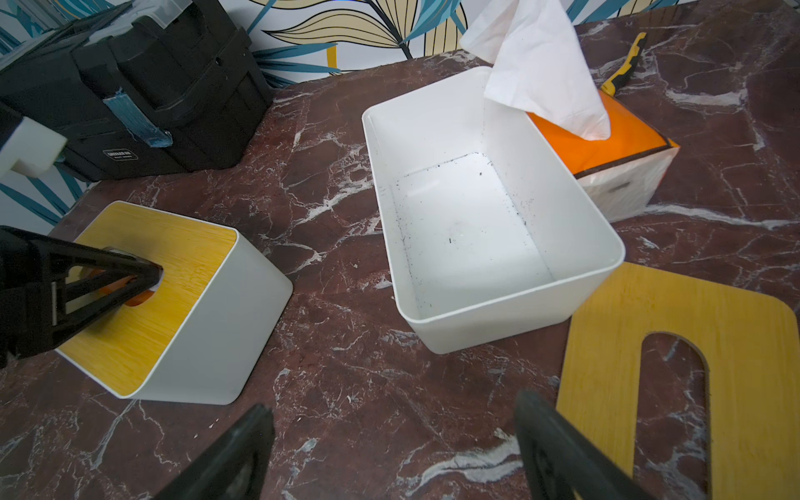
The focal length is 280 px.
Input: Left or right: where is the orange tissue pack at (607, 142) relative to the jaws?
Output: right
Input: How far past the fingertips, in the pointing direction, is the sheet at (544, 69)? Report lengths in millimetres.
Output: 163
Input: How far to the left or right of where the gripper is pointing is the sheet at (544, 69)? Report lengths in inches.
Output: right: 4.1
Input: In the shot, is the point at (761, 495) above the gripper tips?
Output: no
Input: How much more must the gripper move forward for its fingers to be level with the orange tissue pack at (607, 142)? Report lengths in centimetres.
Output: 15.4
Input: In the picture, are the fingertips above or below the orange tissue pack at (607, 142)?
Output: below
